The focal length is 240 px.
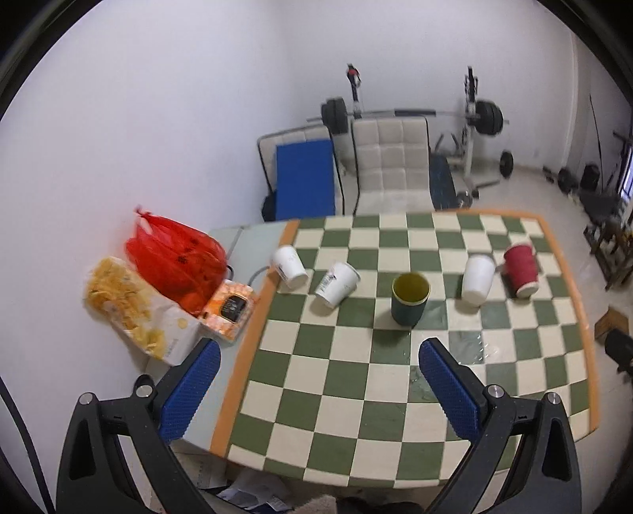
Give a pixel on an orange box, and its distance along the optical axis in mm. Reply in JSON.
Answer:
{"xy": [232, 306], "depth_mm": 531}

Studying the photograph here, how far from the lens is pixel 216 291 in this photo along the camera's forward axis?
0.616 m

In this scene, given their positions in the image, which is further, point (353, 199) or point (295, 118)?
point (295, 118)

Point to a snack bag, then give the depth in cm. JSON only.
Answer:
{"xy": [134, 308], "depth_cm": 42.9}

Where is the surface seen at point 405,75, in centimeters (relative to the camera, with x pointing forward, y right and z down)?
(148.5, 74.3, -165.1)

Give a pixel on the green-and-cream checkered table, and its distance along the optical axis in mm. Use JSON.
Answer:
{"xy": [356, 395], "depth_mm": 403}

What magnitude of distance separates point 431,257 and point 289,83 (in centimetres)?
181.0

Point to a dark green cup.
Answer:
[409,298]

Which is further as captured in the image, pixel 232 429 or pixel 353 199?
pixel 353 199

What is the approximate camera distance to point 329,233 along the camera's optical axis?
693 mm

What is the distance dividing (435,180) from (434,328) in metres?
1.588

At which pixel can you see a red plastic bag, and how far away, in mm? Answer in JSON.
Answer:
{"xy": [173, 253], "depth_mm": 523}

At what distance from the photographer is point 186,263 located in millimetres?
548

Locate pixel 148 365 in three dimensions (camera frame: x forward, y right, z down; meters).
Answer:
(0.524, -0.478, 0.272)

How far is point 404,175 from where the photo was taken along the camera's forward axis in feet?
3.868

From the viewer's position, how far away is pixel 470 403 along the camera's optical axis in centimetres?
6.4

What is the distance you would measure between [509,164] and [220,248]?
2.589 m

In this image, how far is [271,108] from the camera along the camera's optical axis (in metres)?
1.291

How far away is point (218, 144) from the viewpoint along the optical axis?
860 millimetres

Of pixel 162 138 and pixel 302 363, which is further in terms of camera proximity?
pixel 162 138

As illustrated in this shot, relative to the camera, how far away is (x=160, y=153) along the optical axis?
578mm

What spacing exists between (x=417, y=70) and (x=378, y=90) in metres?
0.421

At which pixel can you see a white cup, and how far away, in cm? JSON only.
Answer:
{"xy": [289, 266], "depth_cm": 56.5}
